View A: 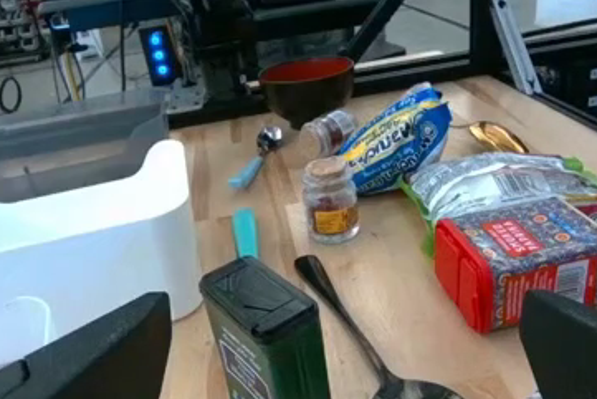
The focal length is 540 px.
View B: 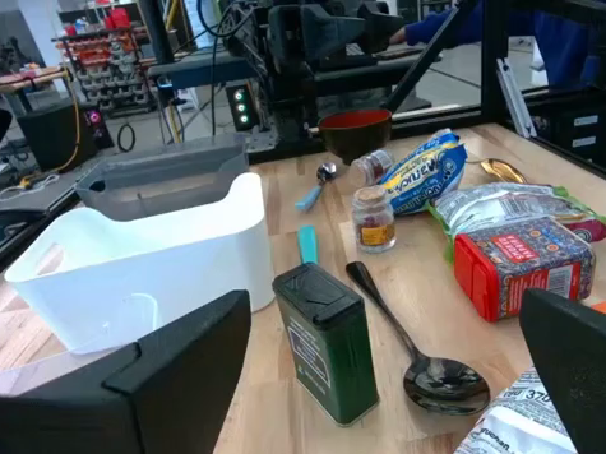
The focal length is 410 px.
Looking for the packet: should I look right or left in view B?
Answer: right
